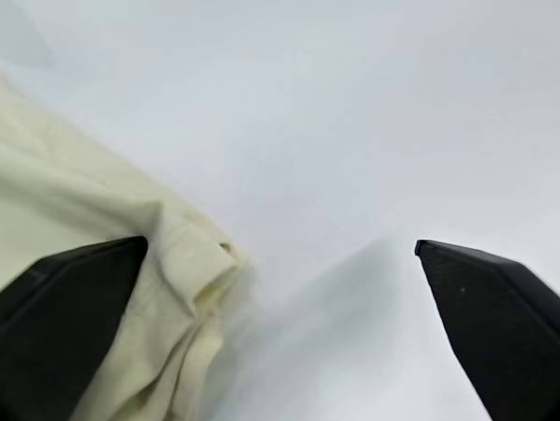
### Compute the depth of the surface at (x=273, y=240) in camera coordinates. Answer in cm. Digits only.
10.9

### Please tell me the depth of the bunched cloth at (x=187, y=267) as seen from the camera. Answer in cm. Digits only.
8.4

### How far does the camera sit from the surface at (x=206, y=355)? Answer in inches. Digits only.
3.2

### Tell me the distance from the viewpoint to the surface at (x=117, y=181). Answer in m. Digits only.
0.095

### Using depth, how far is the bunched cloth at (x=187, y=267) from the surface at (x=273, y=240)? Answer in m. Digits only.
0.036

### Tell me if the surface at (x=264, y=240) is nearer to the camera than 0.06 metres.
No

